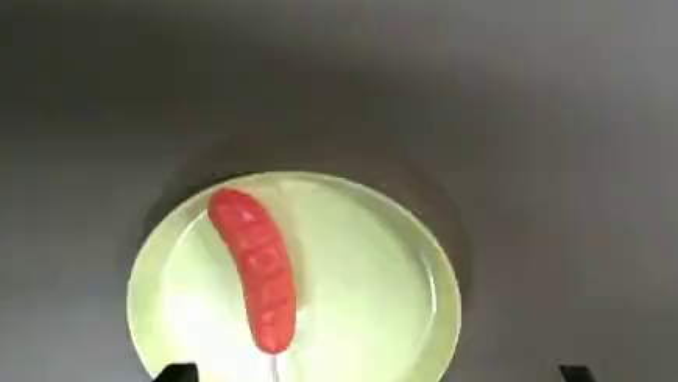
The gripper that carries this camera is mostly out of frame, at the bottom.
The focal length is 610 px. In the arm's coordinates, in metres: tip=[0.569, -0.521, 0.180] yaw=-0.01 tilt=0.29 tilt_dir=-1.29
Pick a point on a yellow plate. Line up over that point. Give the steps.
Yellow plate: pixel (373, 314)
Spot straight below the gripper: (374, 139)
Offset right in the image ≈ -0.006 m
Offset up in the image ≈ -0.111 m
Image right, in the arm's axes = (cos(yaw), sin(yaw)) = (cos(-0.01), sin(-0.01)) = (1.000, -0.010)
Image up, in the arm's axes = (-sin(yaw), cos(yaw)) = (0.010, 1.000)
Move = offset right × image right + offset up × image up = -0.006 × (1.000, -0.010) + (-0.111) × (0.010, 1.000) = (-0.007, -0.111) m
Goal = tip + move = (0.569, -0.521) + (-0.007, -0.111) = (0.562, -0.632) m
Length of the move = √((-0.007)² + (-0.111)²) = 0.111 m
Lined up before moving (within 0.02 m)? 0.111 ≥ 0.02, so no
